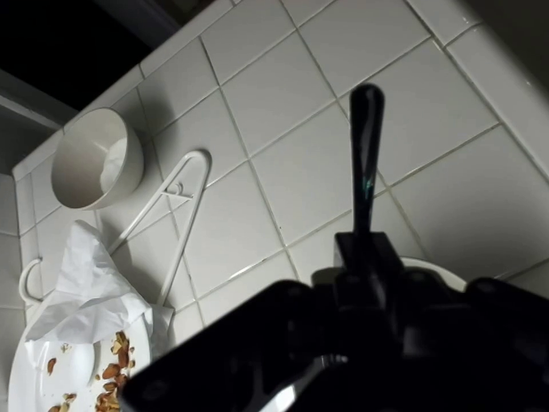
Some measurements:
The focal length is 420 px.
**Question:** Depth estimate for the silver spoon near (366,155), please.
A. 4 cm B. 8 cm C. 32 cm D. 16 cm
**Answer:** D

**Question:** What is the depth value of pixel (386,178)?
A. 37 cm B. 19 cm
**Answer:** A

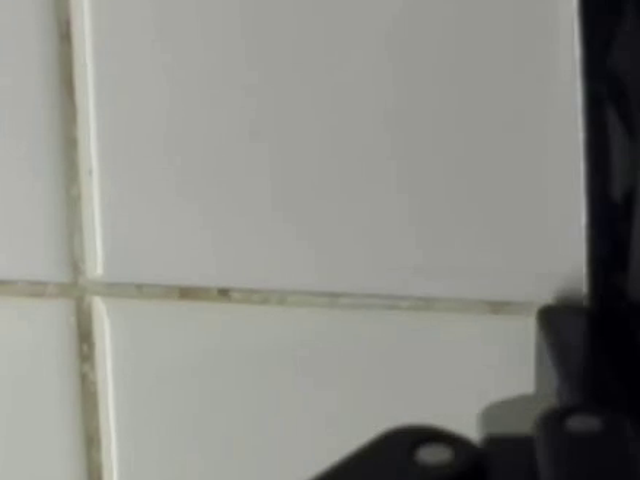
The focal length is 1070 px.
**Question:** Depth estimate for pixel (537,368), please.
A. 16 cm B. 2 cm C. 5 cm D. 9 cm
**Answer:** A

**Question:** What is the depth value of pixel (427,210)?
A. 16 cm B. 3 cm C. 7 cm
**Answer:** A

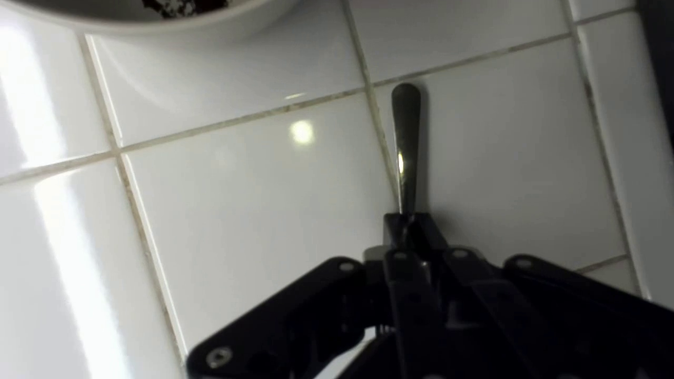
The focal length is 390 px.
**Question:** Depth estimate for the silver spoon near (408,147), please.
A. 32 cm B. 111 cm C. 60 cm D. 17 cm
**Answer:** D

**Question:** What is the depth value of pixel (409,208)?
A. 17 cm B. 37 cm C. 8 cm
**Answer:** A

